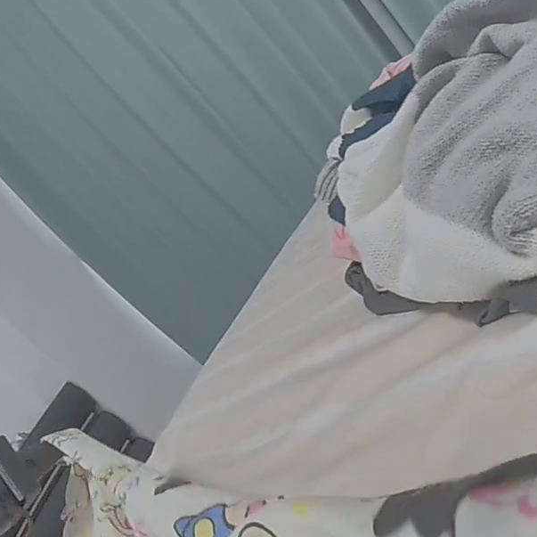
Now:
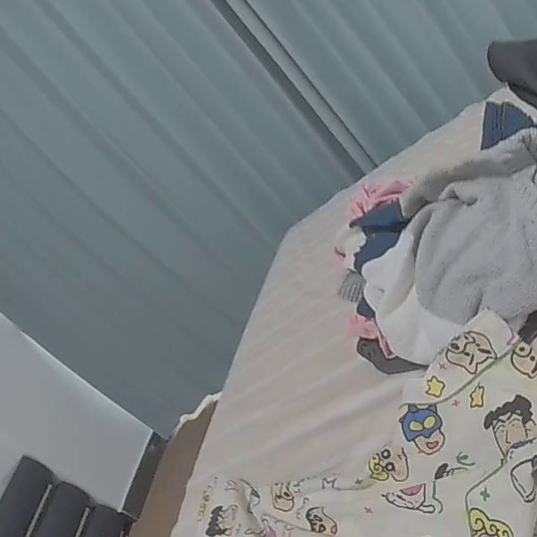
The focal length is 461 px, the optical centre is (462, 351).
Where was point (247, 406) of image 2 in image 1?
[233, 349]
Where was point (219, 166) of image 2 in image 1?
[279, 94]
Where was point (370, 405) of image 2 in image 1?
[340, 357]
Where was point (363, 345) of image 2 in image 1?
[353, 272]
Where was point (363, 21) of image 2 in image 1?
out of view
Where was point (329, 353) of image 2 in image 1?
[327, 286]
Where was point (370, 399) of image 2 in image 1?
[344, 348]
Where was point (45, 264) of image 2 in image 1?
[102, 191]
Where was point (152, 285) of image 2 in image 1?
[207, 219]
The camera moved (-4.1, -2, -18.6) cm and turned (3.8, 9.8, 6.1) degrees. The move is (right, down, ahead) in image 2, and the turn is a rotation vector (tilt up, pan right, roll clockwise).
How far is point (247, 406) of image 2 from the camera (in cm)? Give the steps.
In image 1: (233, 349)
Lens distortion: too large to triangulate
Depth ≈ 69.0 cm
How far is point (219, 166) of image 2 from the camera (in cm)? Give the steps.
In image 1: (279, 94)
Lens distortion: too large to triangulate
Depth ≈ 135.4 cm
